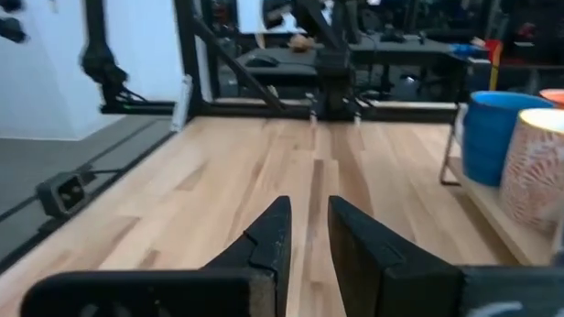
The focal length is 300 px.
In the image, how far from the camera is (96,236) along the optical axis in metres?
0.366

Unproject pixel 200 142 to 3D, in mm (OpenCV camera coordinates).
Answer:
(-174, -34, 634)

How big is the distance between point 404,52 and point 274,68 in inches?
18.08

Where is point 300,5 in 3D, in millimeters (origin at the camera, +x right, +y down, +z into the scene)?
(25, -206, 399)

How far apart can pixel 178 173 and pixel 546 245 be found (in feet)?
1.603

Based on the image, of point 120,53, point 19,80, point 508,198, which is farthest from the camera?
point 120,53

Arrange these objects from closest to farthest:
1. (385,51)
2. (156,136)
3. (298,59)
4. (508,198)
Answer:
(508,198), (156,136), (385,51), (298,59)

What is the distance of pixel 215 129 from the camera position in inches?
27.68

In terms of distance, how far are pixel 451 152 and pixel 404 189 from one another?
194 mm

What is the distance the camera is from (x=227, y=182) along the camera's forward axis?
1.581ft

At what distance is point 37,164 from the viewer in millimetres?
2472

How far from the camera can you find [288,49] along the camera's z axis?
1.430 meters

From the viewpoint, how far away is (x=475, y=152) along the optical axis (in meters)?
0.369

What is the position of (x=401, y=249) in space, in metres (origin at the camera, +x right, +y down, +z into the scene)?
(0.027, 0.020, 0.066)

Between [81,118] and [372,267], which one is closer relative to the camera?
[372,267]

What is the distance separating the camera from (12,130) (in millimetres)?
2847

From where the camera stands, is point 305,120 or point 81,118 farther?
point 81,118

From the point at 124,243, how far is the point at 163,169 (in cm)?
19.2

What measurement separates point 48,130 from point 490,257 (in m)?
3.532

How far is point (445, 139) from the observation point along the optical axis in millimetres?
630

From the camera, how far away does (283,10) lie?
1.337ft

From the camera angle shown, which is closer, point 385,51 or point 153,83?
point 385,51

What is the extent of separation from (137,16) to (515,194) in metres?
3.562
